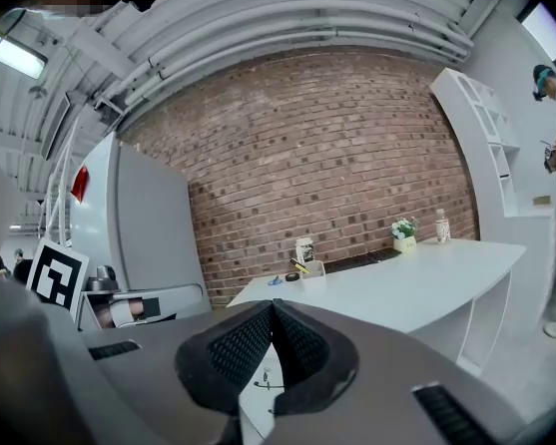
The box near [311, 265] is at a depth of 24.8 in.
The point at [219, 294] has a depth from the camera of 35.5 in.
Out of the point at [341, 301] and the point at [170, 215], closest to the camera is the point at [341, 301].
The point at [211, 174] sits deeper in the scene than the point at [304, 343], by 33.6 in.
